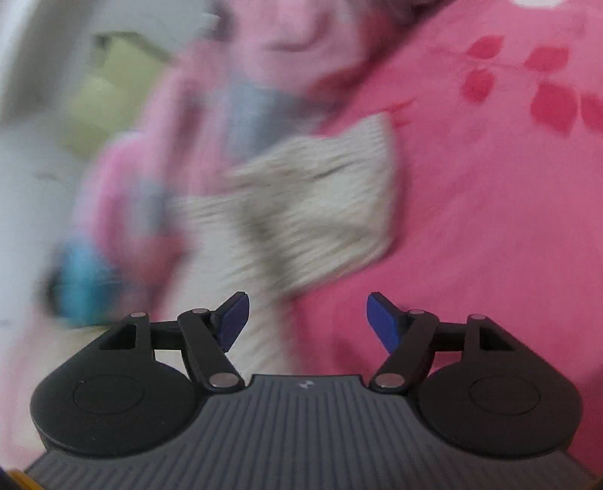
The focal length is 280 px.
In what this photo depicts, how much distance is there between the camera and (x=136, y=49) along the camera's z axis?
4.996 ft

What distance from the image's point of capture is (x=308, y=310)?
232 millimetres

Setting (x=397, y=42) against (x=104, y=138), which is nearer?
(x=397, y=42)

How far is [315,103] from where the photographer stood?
1.208 feet

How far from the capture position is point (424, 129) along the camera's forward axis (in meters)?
0.23

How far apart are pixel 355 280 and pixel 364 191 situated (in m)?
0.07

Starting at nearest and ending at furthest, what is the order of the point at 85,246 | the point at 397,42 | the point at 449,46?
1. the point at 449,46
2. the point at 397,42
3. the point at 85,246

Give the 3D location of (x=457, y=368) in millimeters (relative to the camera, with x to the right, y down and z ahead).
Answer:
(38, 34, 57)

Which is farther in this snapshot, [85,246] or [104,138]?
[104,138]

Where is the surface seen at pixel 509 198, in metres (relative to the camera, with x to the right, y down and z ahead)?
(0.121, -0.021, 0.135)

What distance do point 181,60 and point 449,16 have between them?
0.65m

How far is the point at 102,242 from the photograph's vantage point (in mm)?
597

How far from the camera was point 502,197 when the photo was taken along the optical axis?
0.459 feet

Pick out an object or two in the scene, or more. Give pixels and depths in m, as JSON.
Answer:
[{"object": "pink bedspread", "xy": [490, 210], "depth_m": 0.144}]

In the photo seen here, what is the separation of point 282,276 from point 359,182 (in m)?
0.11

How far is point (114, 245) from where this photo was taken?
620 mm

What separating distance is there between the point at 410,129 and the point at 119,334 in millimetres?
269

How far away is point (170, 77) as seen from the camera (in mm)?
609
